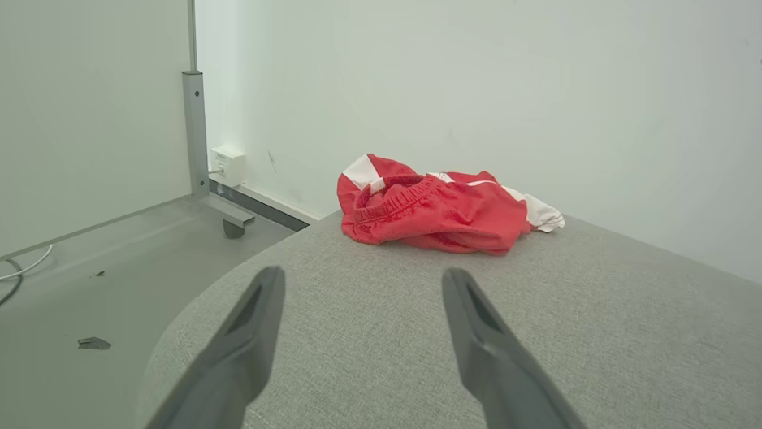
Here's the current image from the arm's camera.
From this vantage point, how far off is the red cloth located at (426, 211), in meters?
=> Roughly 0.354 m from the viewpoint.
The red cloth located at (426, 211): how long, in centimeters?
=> Roughly 20.4 cm at its longest.
